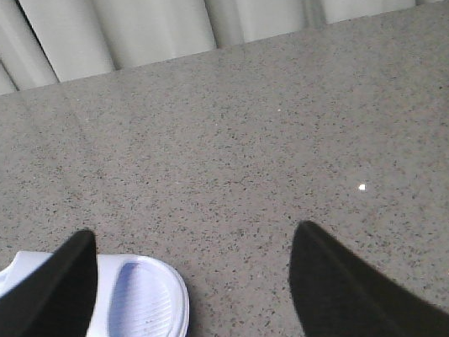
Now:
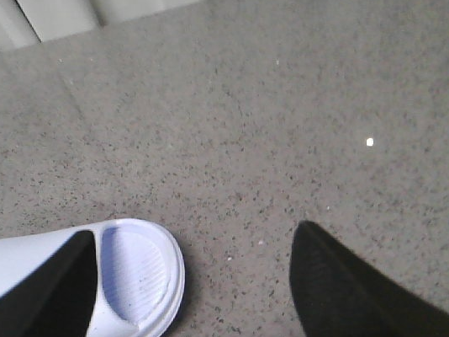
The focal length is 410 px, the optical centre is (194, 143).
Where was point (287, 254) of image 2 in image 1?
[283, 288]
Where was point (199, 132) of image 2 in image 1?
[205, 171]
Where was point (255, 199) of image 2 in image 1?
[255, 235]
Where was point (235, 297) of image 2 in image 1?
[233, 326]
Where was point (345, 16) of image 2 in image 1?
[343, 70]
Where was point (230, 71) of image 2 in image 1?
[235, 116]
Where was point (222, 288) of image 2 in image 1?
[222, 317]
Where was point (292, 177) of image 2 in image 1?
[290, 216]
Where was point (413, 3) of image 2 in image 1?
[404, 62]
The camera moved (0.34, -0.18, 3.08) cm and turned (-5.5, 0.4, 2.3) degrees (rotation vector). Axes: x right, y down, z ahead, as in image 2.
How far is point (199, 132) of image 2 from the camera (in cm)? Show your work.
Match in image 1: (205, 171)
Lens distortion: small
Corrected for the turn = (205, 171) rotated by (5.5, -0.4, -2.3) degrees = (202, 131)
Disparity in x = 202 − 199 = 3 px, too small to triangulate
Depth ≈ 38.4 cm
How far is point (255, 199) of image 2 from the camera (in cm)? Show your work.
Match in image 1: (255, 235)
Lens distortion: small
Corrected for the turn = (255, 235) rotated by (5.5, -0.4, -2.3) degrees = (254, 192)
Disparity in y = 192 − 199 = -7 px, too small to triangulate
Depth ≈ 31.3 cm
